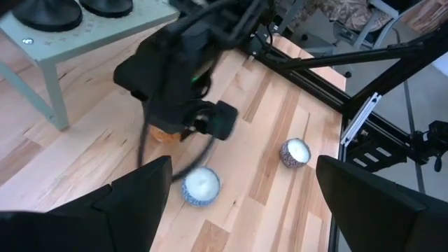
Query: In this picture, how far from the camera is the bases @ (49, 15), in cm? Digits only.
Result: 27
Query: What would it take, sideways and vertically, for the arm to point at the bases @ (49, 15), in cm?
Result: left: 22, up: 9
